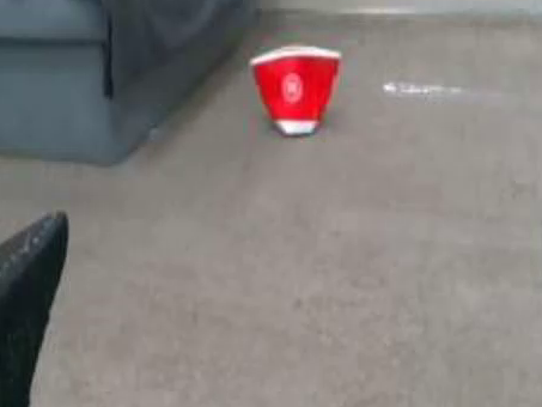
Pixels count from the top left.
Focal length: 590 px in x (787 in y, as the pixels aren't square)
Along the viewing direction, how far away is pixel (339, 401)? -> 54.4 cm
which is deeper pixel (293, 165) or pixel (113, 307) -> Pixel (293, 165)
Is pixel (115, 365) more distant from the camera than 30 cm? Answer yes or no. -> Yes
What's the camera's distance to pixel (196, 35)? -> 111.6 cm
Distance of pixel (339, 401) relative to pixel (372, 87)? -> 70.1 cm
